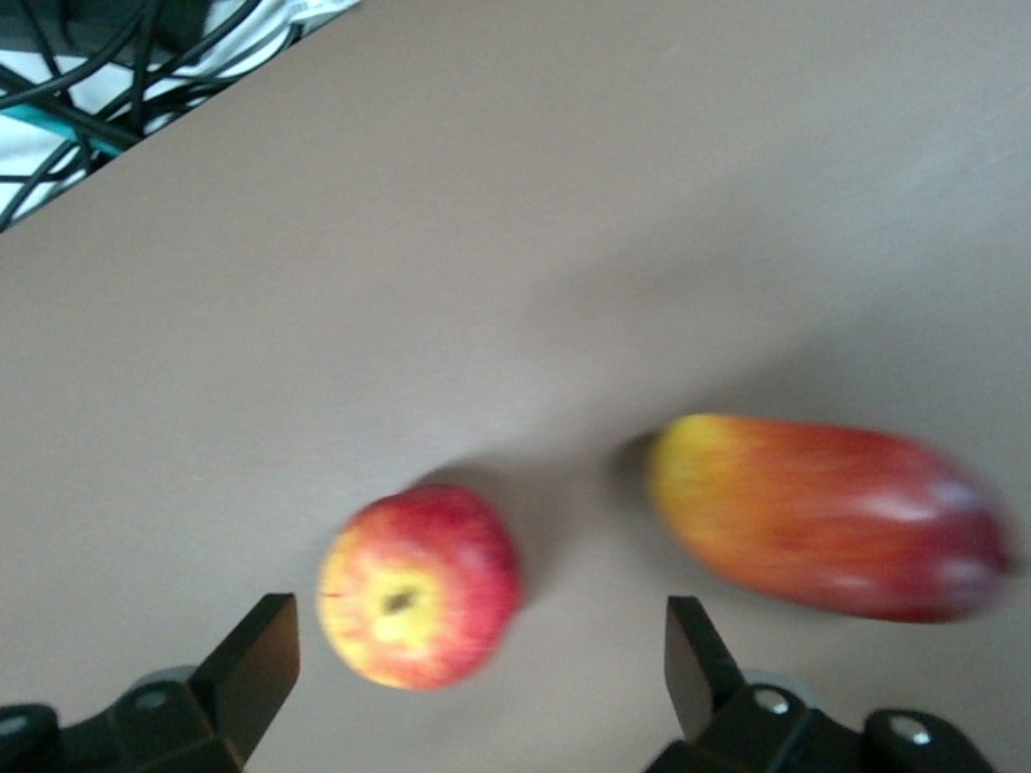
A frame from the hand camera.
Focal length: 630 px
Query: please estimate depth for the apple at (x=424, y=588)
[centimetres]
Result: I'd say 20.8 cm.
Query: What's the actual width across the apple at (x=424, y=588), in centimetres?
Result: Best guess: 7.0 cm.
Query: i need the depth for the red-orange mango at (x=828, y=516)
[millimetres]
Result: 198 mm or so.
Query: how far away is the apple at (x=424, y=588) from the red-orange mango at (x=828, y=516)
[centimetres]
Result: 13.3 cm
